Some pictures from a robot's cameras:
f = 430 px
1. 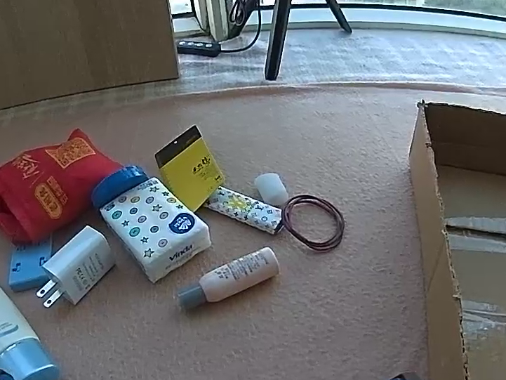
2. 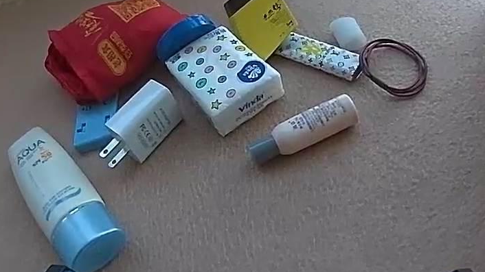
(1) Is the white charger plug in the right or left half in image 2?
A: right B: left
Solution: B
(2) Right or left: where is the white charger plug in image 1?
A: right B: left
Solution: B
